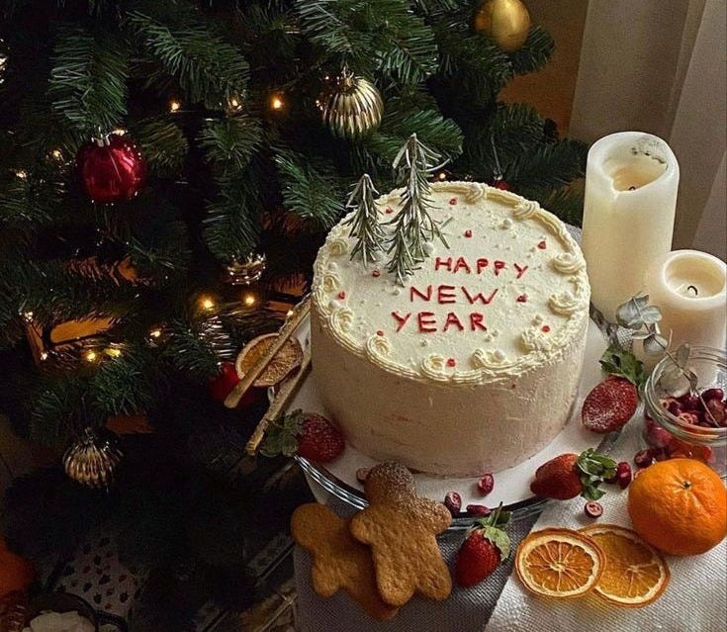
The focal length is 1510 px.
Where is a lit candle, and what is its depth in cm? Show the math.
Location: (627, 215)
Endpoints: (609, 321), (639, 132)
Apparent size = √((639 - 609)² + (321 - 132)²) = 191 px
Actual size ≈ 14.2 cm
Depth = focal length × actual size / apparent size = 1510 × 14.2 / 191 = 112.3 cm
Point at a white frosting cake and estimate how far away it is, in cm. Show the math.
Location: (453, 336)
Endpoints: (346, 435), (568, 233)
Apparent size = √((568 - 346)² + (435 - 233)²) = 300 px
Actual size ≈ 20.8 cm
Depth = focal length × actual size / apparent size = 1510 × 20.8 / 300 = 104.7 cm
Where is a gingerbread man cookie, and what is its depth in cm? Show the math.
Location: (403, 536)
Endpoints: (381, 463), (423, 595)
Apparent size = √((423 - 381)² + (595 - 463)²) = 139 px
Actual size ≈ 9.5 cm
Depth = focal length × actual size / apparent size = 1510 × 9.5 / 139 = 103.2 cm
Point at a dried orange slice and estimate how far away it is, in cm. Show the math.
Location: (628, 567)
Endpoints: (599, 524), (651, 601)
Apparent size = √((651 - 599)² + (601 - 524)²) = 93 px
Actual size ≈ 6.2 cm
Depth = focal length × actual size / apparent size = 1510 × 6.2 / 93 = 100.7 cm
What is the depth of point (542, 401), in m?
1.040
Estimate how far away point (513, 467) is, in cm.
107.1
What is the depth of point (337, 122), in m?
1.131
